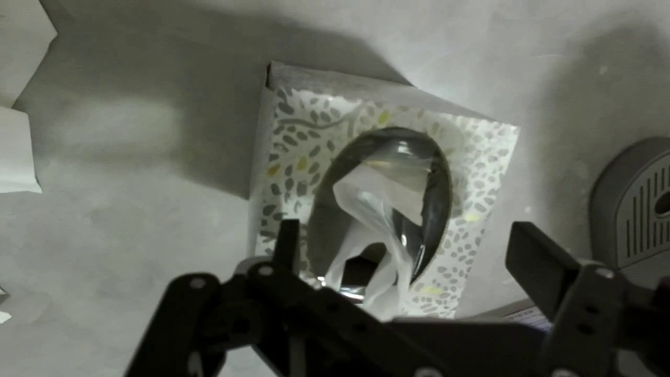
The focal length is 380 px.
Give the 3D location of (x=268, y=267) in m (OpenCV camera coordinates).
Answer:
(-0.020, 0.023, 0.116)

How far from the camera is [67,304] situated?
1.055 feet

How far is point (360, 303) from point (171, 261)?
0.205 m

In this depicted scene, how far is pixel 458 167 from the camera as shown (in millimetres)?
170

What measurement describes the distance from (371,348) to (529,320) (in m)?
0.371

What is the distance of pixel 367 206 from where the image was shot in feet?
0.509

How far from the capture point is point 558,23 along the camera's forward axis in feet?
0.941

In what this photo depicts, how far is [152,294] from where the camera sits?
0.330 m

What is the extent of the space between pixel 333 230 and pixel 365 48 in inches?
6.31

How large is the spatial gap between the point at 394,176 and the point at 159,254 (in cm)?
23.8

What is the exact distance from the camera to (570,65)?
30.2cm

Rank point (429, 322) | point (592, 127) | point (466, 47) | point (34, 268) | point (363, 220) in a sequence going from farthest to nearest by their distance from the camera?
point (592, 127) → point (34, 268) → point (466, 47) → point (363, 220) → point (429, 322)

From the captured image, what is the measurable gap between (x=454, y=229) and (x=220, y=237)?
203 mm

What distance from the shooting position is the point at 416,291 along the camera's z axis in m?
0.200

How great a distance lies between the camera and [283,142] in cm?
15.4

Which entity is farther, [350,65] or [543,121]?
[543,121]

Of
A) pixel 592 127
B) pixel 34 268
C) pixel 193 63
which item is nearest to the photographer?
pixel 193 63

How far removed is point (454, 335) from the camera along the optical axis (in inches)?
3.59

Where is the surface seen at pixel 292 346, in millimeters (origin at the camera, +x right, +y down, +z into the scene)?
(-11, 39, 97)

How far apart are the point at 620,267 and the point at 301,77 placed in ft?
1.149

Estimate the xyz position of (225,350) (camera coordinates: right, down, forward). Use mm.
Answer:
(-33, 48, 115)

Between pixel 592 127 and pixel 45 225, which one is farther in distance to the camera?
pixel 592 127

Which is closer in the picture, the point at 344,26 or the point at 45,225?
the point at 344,26
